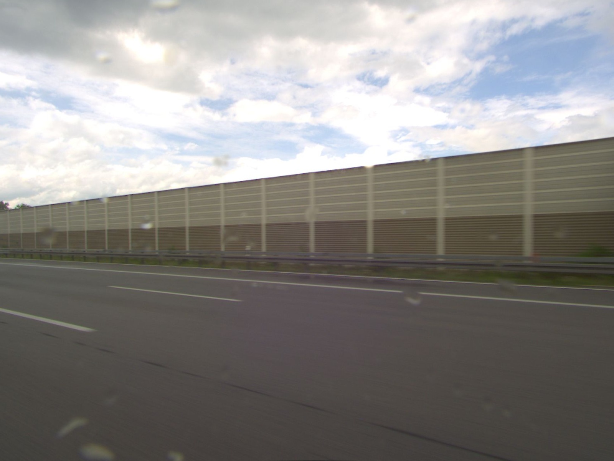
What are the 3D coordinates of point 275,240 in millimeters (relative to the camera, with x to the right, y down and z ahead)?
(-2138, 645, 25602)

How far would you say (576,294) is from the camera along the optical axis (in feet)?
35.5

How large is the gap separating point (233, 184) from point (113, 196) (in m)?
15.8

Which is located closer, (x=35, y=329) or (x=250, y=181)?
(x=35, y=329)

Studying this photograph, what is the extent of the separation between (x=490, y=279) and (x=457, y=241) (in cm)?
402

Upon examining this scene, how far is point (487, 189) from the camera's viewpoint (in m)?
18.5

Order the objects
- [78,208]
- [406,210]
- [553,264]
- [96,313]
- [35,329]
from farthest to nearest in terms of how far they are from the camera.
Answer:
1. [78,208]
2. [406,210]
3. [553,264]
4. [96,313]
5. [35,329]

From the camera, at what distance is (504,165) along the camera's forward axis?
18136 mm

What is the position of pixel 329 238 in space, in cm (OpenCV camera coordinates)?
(143, 49, 2326)

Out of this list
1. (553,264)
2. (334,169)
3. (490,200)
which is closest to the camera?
(553,264)

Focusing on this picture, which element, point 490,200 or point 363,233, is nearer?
point 490,200

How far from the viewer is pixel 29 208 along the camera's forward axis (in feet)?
157

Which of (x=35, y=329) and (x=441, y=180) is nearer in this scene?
(x=35, y=329)

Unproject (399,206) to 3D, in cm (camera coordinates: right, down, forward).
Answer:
(516, -126, 2101)

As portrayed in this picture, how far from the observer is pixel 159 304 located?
9.12 metres

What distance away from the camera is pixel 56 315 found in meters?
7.67

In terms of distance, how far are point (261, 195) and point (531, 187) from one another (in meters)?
16.5

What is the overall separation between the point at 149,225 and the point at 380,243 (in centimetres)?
2197

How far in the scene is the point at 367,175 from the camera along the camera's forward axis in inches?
869

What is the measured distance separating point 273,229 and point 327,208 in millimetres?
4386

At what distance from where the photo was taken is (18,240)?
4926 centimetres

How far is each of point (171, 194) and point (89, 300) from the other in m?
23.6

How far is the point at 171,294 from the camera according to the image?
10782 mm
